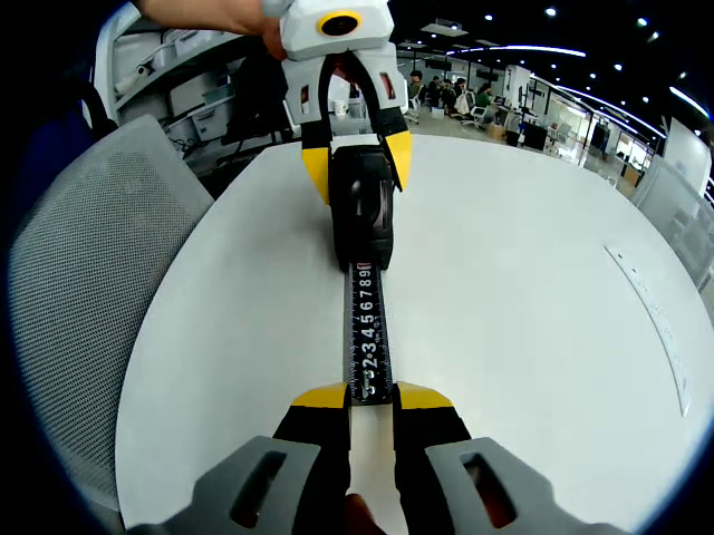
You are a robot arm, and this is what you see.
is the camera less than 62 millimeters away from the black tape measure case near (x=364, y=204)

No.

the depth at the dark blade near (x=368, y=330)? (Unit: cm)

Around 13.6 centimeters.

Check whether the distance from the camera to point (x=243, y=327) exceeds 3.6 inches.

Yes.

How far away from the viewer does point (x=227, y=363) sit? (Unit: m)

Depth: 0.135 meters.

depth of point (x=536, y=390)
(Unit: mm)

Roughly 113 millimeters.

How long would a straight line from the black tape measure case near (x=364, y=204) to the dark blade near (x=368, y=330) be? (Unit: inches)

I'd say 3.3 inches.

